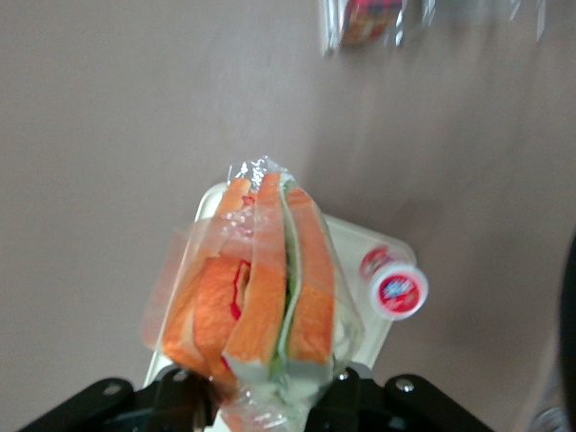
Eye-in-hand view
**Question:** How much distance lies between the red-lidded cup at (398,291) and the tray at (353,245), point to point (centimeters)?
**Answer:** 9.2 centimeters

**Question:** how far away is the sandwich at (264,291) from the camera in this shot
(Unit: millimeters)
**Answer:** 118 millimeters

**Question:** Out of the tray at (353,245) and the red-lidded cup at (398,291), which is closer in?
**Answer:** The red-lidded cup

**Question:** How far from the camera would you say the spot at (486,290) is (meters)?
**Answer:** 0.451 meters

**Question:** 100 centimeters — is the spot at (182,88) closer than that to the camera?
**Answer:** Yes

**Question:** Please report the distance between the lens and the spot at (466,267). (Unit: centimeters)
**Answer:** 44.5 centimeters

